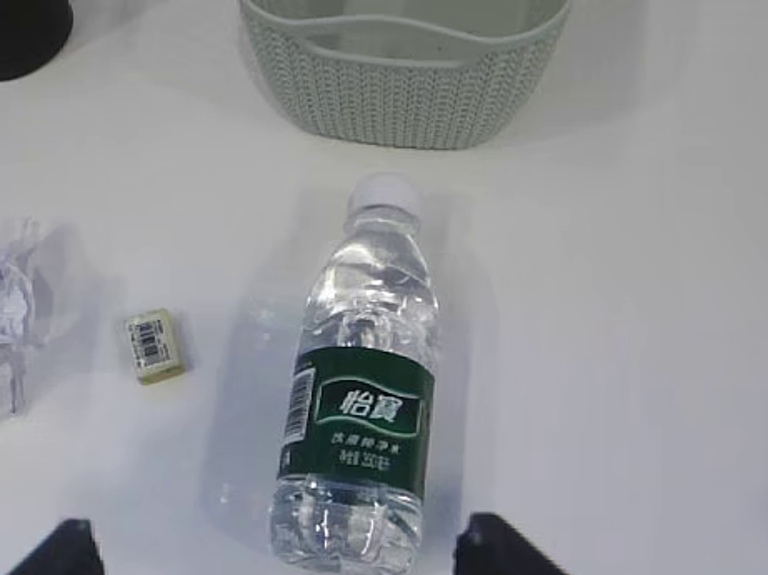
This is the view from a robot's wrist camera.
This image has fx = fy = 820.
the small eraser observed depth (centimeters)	38.8
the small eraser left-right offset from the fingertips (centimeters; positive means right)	-5.2
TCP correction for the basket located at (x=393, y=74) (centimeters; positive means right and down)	(5.9, -4.2)
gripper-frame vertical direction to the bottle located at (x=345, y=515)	down
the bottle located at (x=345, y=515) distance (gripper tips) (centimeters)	18.7
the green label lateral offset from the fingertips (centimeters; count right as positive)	3.7
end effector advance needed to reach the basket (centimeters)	28.0
